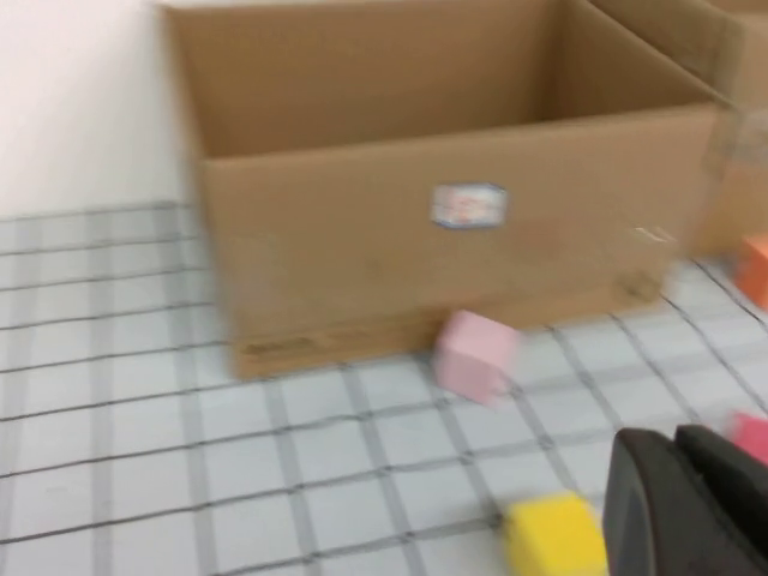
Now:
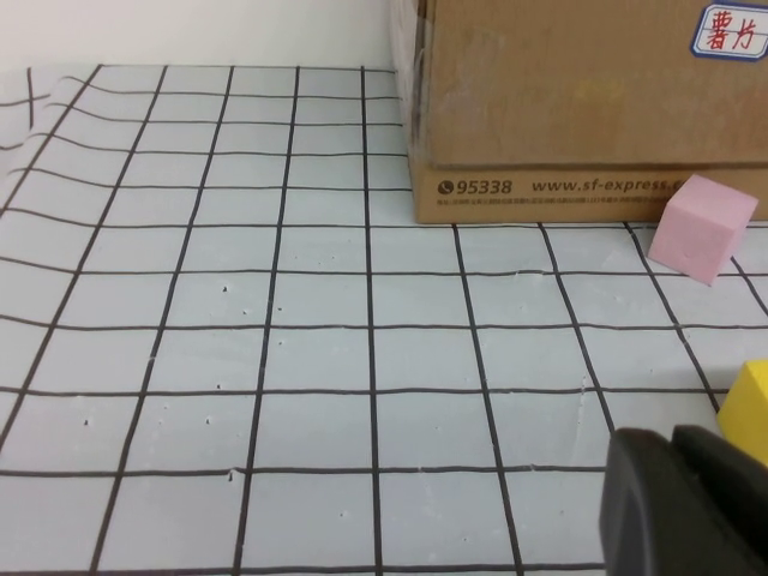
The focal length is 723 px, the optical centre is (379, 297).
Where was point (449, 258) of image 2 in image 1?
[264, 415]
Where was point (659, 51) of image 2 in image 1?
[415, 230]
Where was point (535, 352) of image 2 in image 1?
[347, 505]
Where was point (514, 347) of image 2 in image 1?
[328, 504]
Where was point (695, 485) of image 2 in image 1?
on the gripper
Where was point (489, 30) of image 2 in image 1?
[268, 233]
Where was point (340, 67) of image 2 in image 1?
[138, 204]
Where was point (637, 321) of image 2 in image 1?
[430, 454]
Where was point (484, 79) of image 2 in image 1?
[270, 269]
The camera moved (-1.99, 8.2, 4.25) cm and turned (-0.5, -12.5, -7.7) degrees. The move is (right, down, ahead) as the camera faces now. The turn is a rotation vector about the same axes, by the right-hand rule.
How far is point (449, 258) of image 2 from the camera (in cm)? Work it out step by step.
Match in image 1: (264, 415)
Lens distortion: small
Without the rotation = (264, 415) rotated by (0.5, 12.5, 7.7) degrees = (408, 401)
Shift in y = 401 - 258 = 143 px
Pixels from centre = 401 - 297 = 104 px
Depth = (focal length · move down - pixels from centre · move ahead) / shift = (723 · 8.2 - 104 · 4.25) / 143 = (5928.6 - 442) / 143 = 5486.6 / 143 = 38.4 cm
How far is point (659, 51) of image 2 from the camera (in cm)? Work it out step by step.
Match in image 1: (415, 230)
Lens distortion: small
Without the rotation = (415, 230) rotated by (0.5, 12.5, 7.7) degrees = (587, 238)
Shift in y = 238 - 51 = 187 px
Pixels from centre = 238 - 297 = -59 px
Depth = (focal length · move down - pixels from centre · move ahead) / shift = (723 · 8.2 - (-59) · 4.25) / 187 = (5928.6 - (-250.75)) / 187 = 6179.35 / 187 = 33.0 cm
